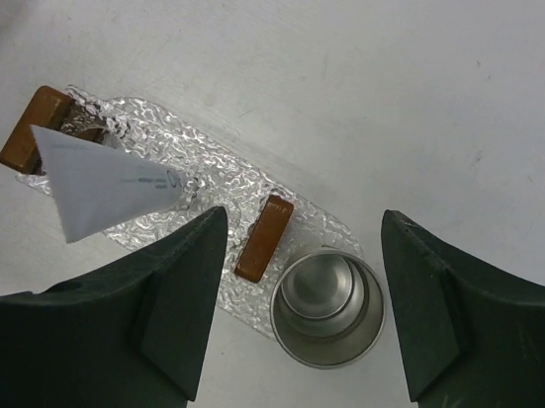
Operator: The pale toothpaste tube, left or right of the fingertips, and how much?
Robot: Should be 0.095 m left.
Operator: can u tell if the brown block at (271, 222) is left or right of gripper
Robot: Left, I think.
Operator: How far should the end effector advance along its axis to be level with the pale toothpaste tube?
Robot: 0.031 m in the pointing direction.
Operator: Estimate the camera's range to the brown block at (271, 222).
Robot: I'd estimate 0.261 m.
